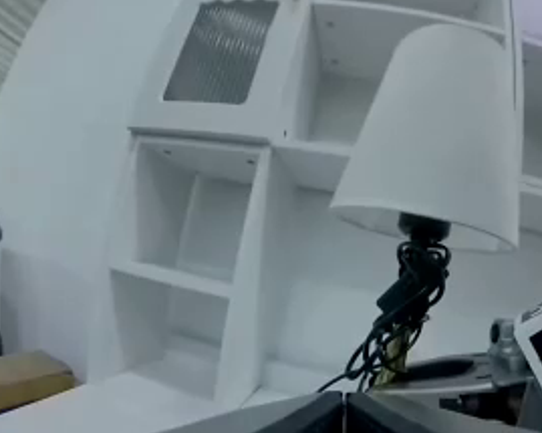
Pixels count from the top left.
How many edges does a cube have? 12 edges
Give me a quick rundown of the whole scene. A table lamp with a dark cord wrapped around its stem stands in front of a white shelving unit with empty cubbies and a ribbed panel up top. There's a brown box at the lower left and some metallic gear at the lower right. The dark gripper tips poke in at the bottom edge.
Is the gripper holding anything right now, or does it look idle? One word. Idle
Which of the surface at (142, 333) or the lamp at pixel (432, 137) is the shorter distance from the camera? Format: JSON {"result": "lamp at pixel (432, 137)"}
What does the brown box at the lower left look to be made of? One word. Cardboard
